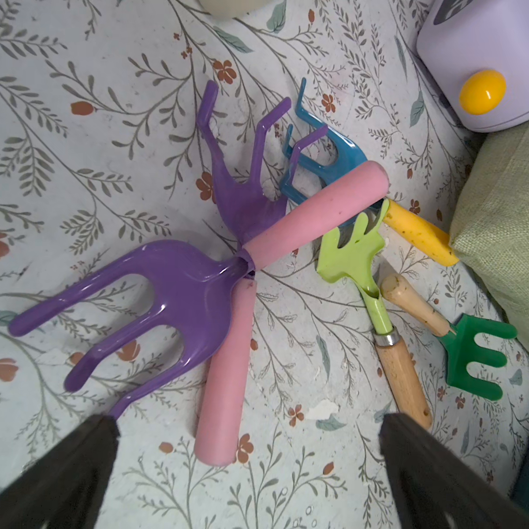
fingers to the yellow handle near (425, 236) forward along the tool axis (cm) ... 17.2
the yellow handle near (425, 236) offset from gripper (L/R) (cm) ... 14.5 right
